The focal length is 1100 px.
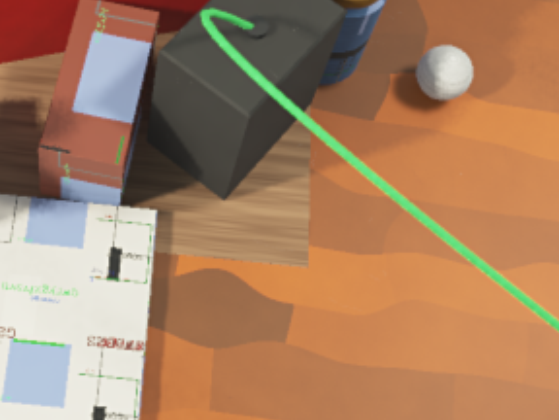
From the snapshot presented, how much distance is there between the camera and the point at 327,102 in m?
0.877

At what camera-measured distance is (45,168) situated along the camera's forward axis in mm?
761

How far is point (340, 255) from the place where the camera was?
0.824m

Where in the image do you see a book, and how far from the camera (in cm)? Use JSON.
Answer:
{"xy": [26, 368], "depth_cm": 73.3}

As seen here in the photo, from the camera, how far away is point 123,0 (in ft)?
2.682

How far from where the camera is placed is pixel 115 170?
749 mm

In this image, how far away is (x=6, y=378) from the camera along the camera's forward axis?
0.728 meters

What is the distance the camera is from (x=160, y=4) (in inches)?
33.01

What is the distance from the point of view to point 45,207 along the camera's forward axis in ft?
2.572
